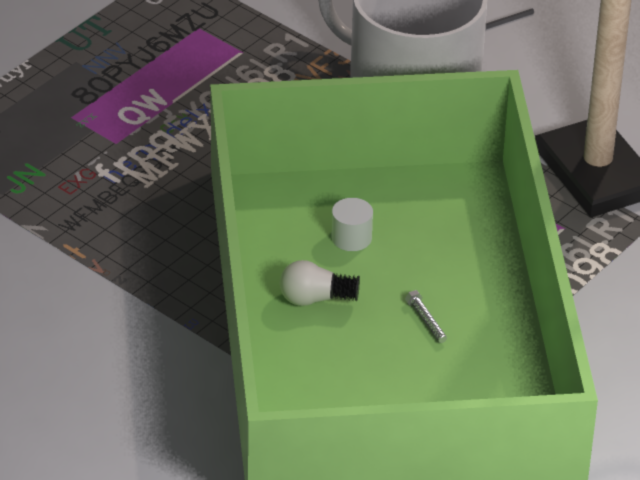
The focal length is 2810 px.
**Question:** Is the breadth of the cap smaller than 0.06 meters?
**Answer:** Yes.

**Question:** Give an estimate of the distance between the driver bit at (509,18) and the cap at (352,224). Round it. Tell me briefly.
**Answer:** Somewhere around 0.3 meters.

